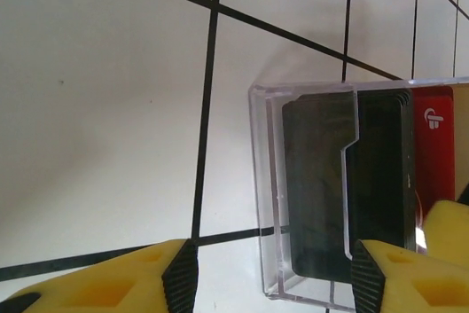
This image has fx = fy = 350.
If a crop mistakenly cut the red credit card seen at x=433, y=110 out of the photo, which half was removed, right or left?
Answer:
right
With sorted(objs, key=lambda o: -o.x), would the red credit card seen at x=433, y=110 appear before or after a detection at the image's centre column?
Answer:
before
